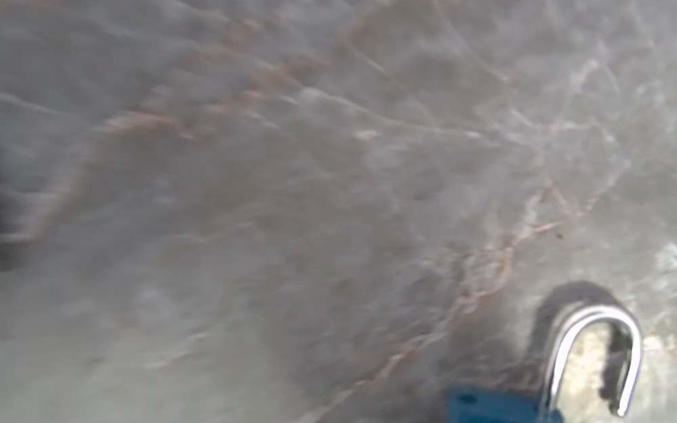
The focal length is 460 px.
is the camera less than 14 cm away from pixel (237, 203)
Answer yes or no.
Yes
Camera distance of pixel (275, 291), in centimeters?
10.4 cm, roughly.
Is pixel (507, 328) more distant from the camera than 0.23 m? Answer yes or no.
No
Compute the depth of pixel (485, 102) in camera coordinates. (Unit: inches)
3.6 in from the camera.
